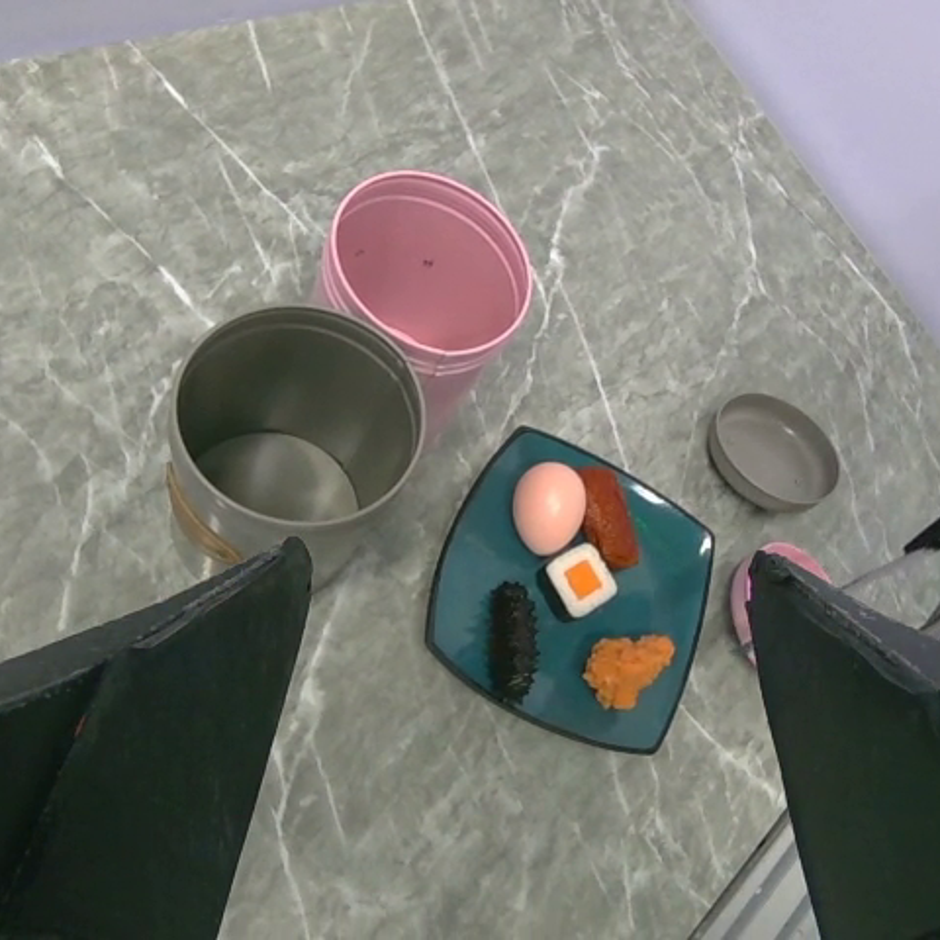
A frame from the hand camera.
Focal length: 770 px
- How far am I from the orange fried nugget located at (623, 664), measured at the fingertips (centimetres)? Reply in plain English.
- The straight-line distance between the gripper tips and the orange fried nugget located at (623, 664) is 35cm.
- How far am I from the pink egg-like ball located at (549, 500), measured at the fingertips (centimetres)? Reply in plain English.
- The straight-line distance between the gripper tips and the pink egg-like ball located at (549, 500) is 34cm.
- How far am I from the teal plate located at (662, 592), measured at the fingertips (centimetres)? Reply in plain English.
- The straight-line distance between the gripper tips and the teal plate located at (662, 592) is 40cm.
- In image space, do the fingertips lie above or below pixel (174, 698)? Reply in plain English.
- In the photo, the fingertips are above pixel (174, 698).
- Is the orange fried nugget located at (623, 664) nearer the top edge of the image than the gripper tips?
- No.
